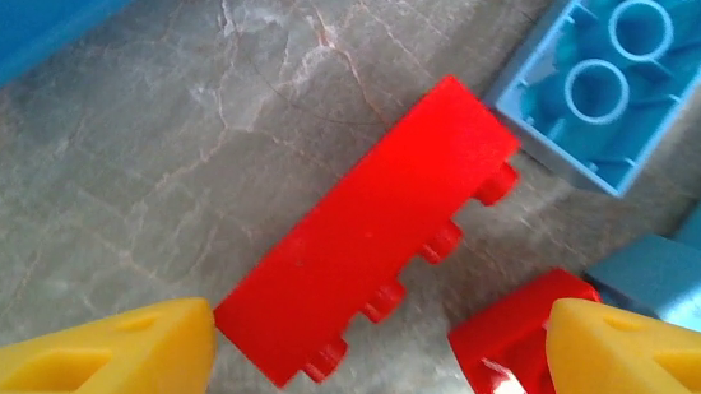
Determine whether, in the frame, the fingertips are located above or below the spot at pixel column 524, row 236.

below

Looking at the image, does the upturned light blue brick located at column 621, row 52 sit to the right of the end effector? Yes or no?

yes

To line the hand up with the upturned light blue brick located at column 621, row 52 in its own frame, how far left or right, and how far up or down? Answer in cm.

4.9 cm to the right, 4.3 cm up

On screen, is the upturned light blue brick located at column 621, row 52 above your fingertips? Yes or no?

yes

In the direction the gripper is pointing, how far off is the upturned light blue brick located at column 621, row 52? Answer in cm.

~3.1 cm

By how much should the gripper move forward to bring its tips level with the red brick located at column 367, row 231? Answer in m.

~0.006 m

